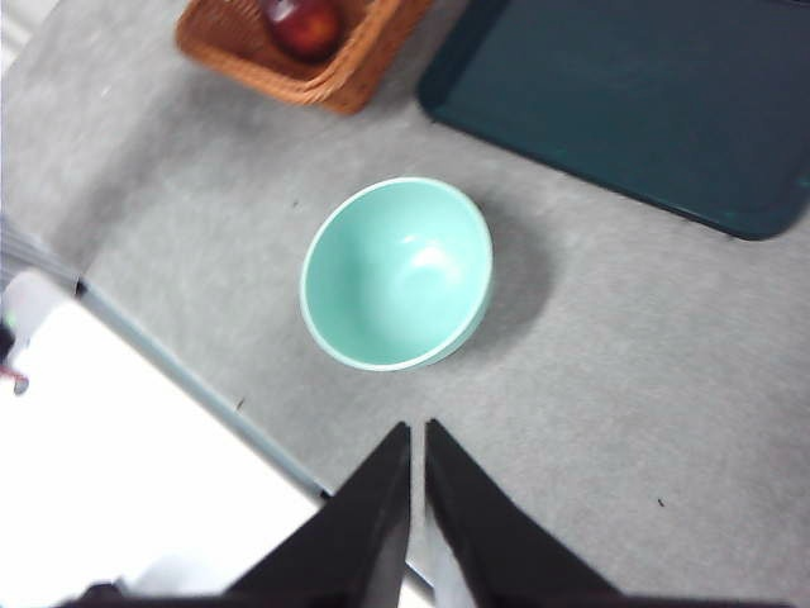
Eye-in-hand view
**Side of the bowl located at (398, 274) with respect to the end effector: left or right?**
left

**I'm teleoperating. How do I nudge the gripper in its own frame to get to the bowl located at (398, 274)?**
left 12 mm, down 49 mm, forward 261 mm

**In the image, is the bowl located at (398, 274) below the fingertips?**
no

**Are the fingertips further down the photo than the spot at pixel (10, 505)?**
no

